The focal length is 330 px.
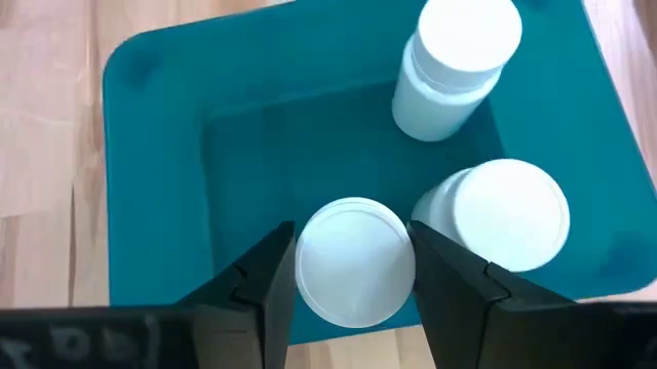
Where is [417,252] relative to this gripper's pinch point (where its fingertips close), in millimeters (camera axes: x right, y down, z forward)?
(14, 1, -19)

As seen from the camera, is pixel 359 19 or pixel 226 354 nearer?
pixel 226 354

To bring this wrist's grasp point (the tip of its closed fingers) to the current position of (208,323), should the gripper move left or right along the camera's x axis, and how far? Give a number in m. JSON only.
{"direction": "left", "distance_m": 0.026}

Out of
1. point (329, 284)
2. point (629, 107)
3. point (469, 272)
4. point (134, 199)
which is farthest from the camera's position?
point (629, 107)

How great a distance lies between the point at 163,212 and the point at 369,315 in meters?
0.10

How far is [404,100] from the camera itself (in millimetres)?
164

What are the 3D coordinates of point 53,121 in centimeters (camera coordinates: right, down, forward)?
(-17.4, -3.8, 21.1)

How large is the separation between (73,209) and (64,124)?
0.06 metres

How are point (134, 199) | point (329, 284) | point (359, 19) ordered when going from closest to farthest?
point (329, 284) < point (134, 199) < point (359, 19)

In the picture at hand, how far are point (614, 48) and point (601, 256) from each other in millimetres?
142

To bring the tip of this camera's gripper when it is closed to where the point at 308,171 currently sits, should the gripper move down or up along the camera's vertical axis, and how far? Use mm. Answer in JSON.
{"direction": "up", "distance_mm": 24}

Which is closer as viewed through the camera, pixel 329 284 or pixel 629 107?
pixel 329 284

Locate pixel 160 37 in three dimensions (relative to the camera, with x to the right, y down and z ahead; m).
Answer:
(-0.075, -0.065, 0.150)

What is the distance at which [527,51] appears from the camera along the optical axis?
157mm

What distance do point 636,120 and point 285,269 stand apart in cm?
21.2

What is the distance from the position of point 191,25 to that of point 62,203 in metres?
0.14

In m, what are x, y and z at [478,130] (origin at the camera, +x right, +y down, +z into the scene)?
(0.085, -0.029, 0.187)

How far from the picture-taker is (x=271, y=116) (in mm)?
199

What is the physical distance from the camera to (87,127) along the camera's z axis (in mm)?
208

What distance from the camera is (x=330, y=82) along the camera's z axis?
198mm

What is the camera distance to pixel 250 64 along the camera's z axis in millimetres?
179

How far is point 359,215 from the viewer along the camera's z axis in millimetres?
101

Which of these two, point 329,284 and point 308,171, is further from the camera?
point 308,171

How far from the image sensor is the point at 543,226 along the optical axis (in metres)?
0.10

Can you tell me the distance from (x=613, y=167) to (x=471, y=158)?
71mm

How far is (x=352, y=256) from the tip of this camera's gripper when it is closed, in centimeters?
1.0

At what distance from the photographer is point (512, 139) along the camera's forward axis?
178mm
